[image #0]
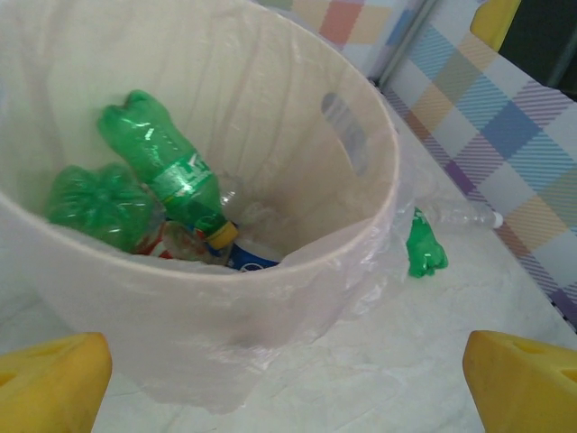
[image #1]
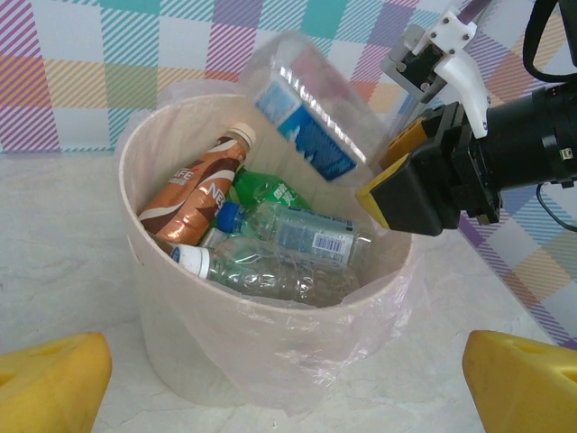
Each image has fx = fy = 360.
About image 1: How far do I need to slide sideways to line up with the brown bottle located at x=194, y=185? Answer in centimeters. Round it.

Estimate: 9 cm left.

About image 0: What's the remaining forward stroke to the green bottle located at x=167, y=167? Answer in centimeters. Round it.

Looks like 23 cm.

